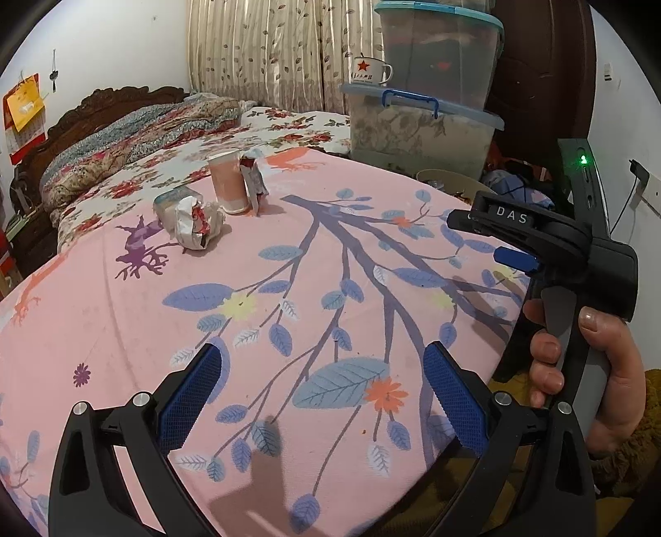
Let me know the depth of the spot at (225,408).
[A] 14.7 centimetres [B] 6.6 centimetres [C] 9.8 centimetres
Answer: [A]
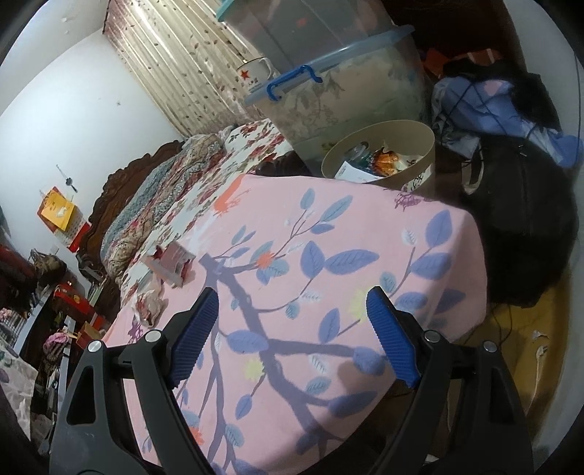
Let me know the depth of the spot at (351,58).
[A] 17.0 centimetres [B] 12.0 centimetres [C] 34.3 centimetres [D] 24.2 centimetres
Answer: [C]
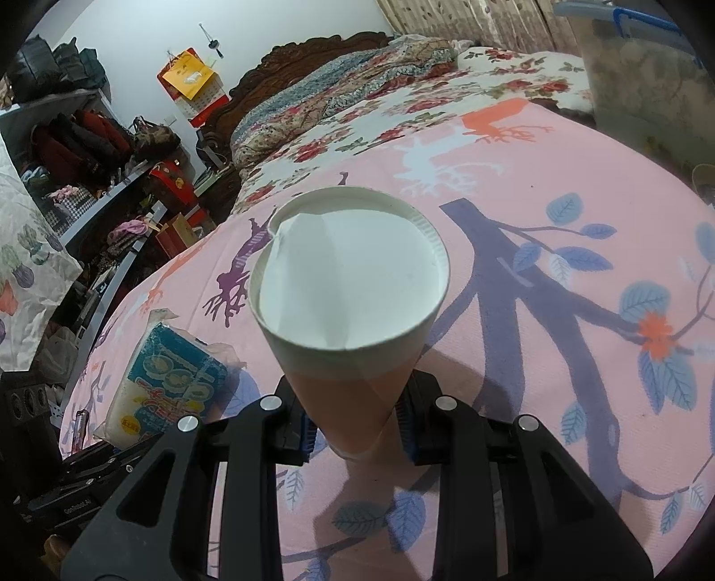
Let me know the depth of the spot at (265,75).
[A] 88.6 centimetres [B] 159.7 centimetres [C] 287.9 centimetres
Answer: [B]
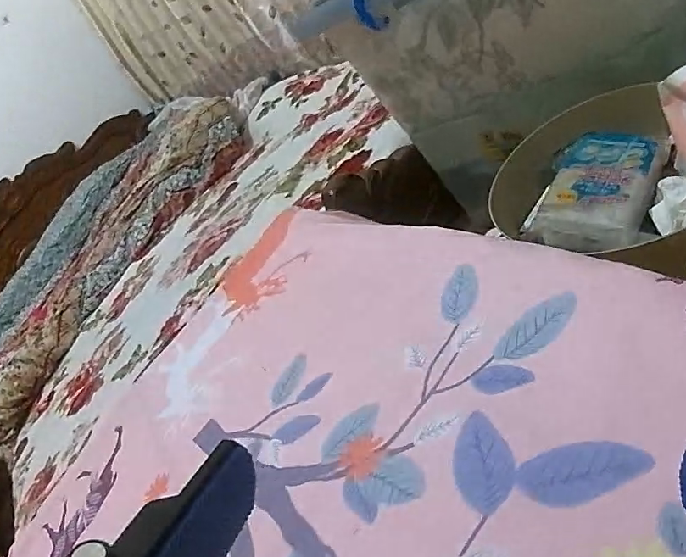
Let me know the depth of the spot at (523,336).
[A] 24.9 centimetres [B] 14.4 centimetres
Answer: [A]
